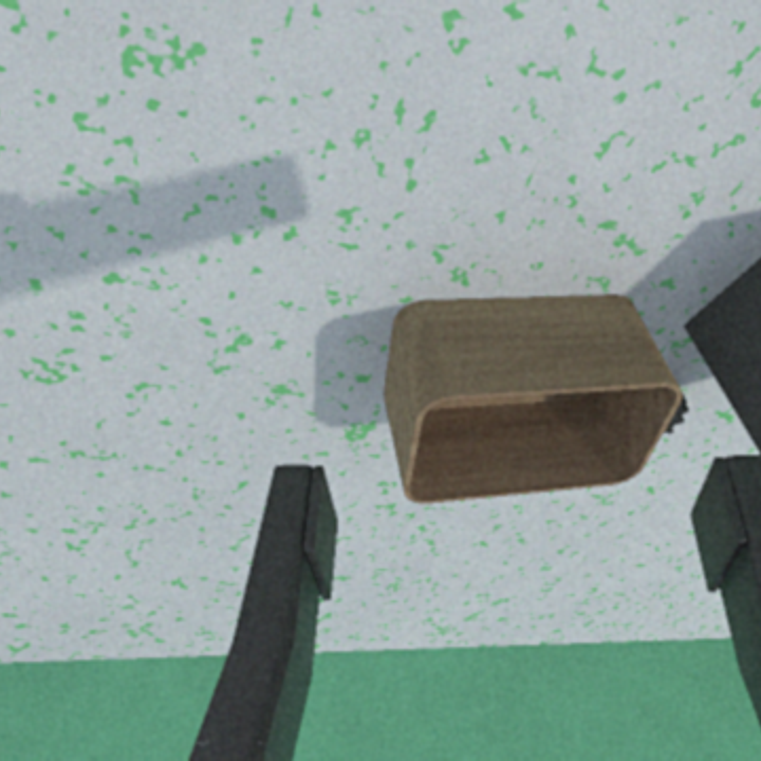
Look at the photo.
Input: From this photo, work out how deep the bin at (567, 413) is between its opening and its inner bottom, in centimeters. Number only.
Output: 3.5
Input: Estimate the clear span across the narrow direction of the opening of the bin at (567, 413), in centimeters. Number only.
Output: 4.4
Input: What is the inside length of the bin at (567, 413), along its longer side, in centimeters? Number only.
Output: 7.3
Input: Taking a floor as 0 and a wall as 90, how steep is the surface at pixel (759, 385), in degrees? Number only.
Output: 90
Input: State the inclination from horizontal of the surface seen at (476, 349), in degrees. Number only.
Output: 90
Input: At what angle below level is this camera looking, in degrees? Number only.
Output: 42
